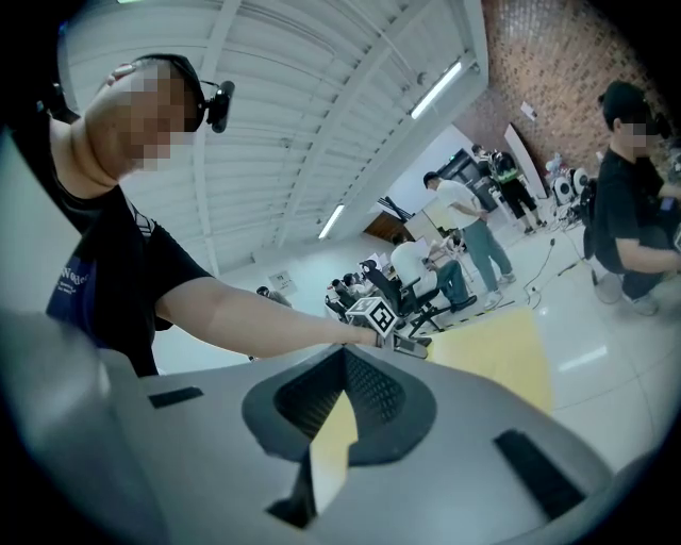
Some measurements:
Which of the spot at pixel <364, 213> and the spot at pixel <463, 361> is at the front, depth-wise? The spot at pixel <463, 361>.
camera to the spot at pixel <322, 293> distance pls
(Unit: feet) Approximately 12.9ft.
Checking: how far is the spot at pixel <193, 236> from my camera right now, in feet? Approximately 6.4ft.
What's the distance from my viewpoint to the spot at pixel <341, 285>, in feet? Approximately 8.8ft.
Depth estimate for the spot at pixel <351, 194>, please. (Unit: feet) Approximately 11.7ft.
